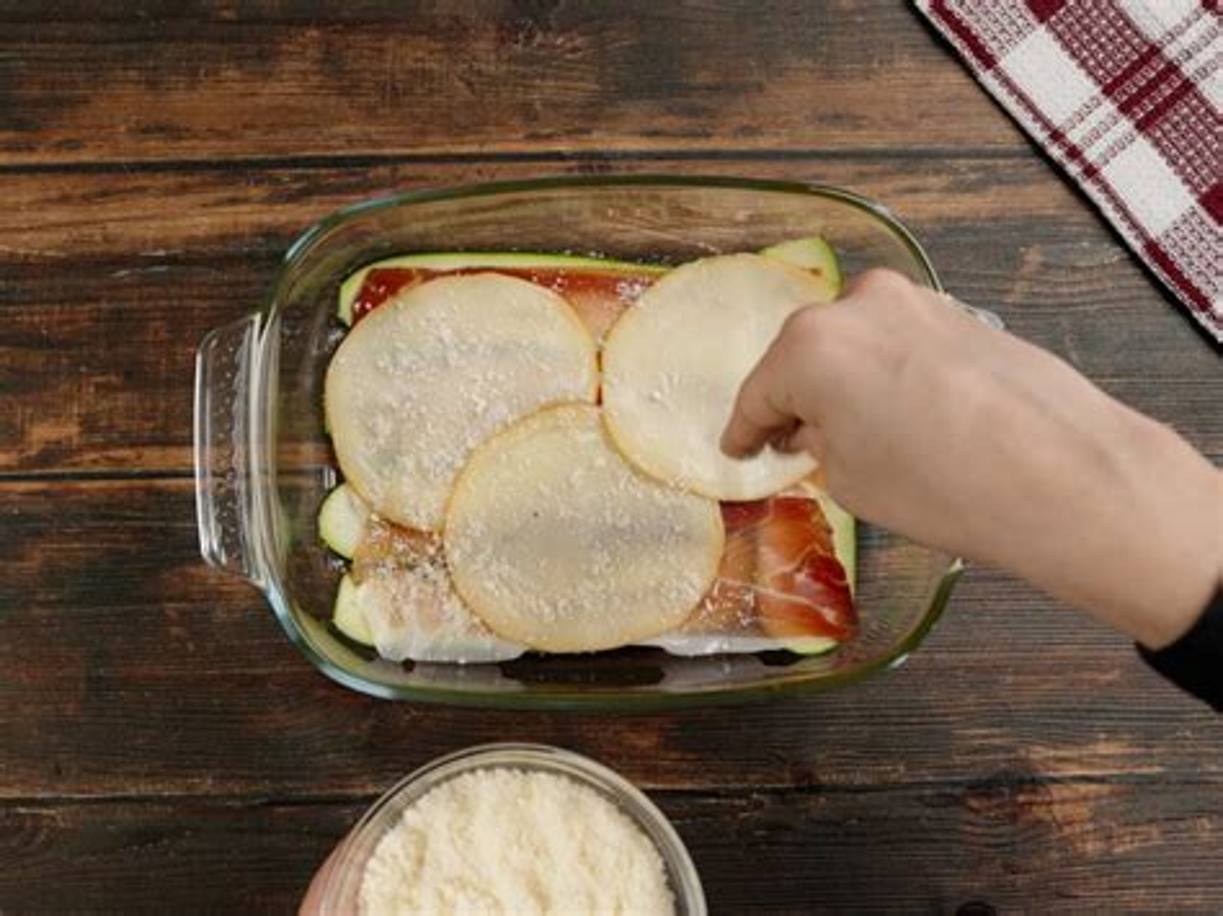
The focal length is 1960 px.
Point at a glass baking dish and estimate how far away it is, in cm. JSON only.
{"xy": [548, 218], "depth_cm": 74.0}
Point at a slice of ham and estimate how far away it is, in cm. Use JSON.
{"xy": [566, 282], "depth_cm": 74.2}
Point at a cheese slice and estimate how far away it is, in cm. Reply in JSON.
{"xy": [576, 537], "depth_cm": 72.2}
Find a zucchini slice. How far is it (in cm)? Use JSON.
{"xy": [341, 519], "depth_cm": 73.6}
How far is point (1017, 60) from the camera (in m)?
0.764
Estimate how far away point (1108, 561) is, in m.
0.578
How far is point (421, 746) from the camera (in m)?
0.740
